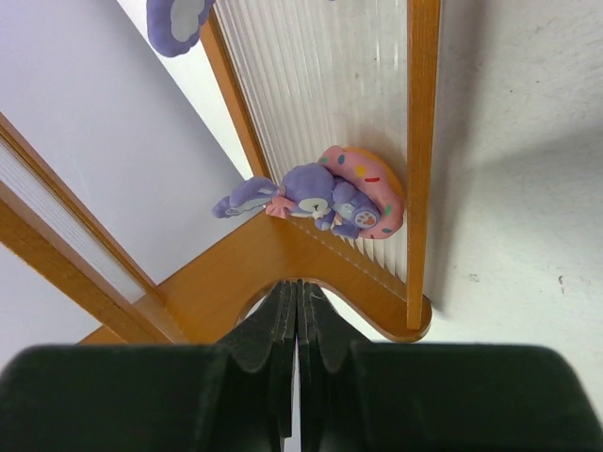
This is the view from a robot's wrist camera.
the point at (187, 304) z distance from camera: 12.3 in
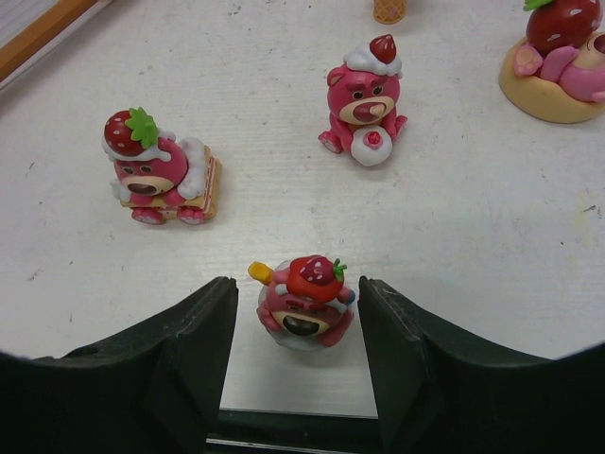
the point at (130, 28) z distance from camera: 11.1 in
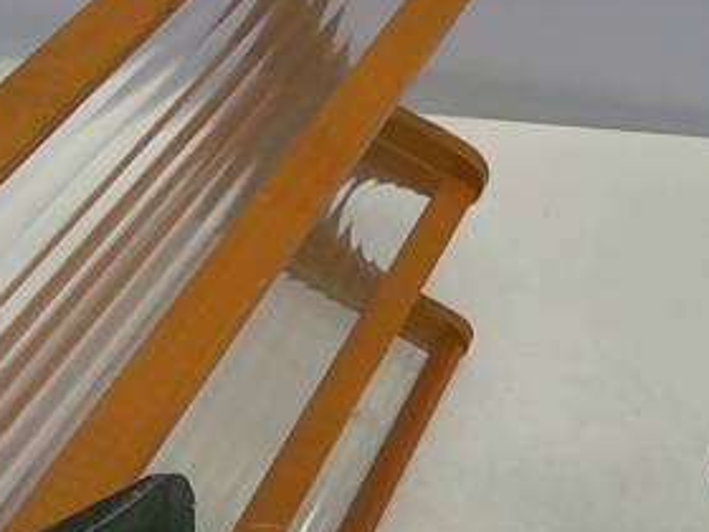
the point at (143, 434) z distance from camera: 11.2 in
